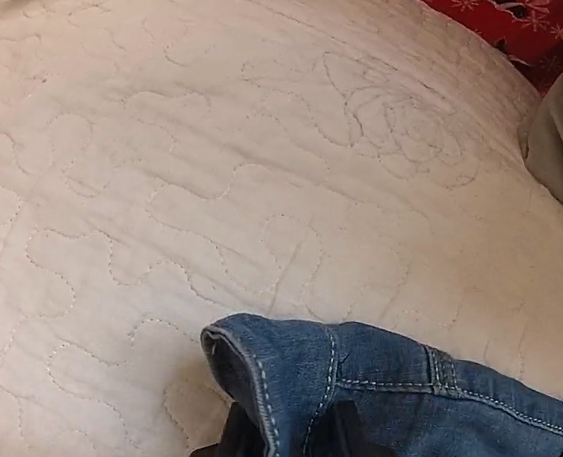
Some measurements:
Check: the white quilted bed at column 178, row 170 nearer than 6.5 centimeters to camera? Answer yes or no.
no
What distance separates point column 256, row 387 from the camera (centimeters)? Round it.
10
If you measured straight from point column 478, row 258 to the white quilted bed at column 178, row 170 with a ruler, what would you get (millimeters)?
122
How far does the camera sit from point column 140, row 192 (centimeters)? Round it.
14
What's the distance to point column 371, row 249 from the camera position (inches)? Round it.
6
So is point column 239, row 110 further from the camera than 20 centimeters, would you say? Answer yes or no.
no
